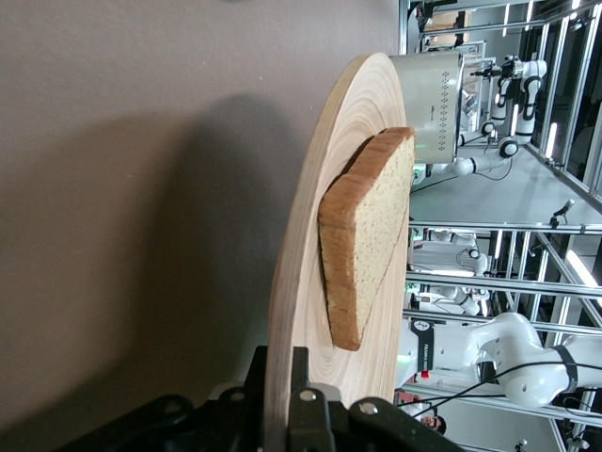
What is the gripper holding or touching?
The gripper is holding the edge of a round, light wooden board or plate.
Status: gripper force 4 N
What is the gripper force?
4 N
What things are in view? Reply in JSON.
["slice of bread", "round wooden board", "black gripper", "brown surface", "silver box-like object", "white robot arms", "metal frames", "cables", "lights"]
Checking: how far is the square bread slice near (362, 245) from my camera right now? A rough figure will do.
155 millimetres
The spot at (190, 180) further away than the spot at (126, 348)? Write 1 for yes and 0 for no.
1
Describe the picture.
In a sideways view, a black gripper holds a round wooden board with a slice of bread on it over a brown surface, with white robot arms and metal frames in the background.
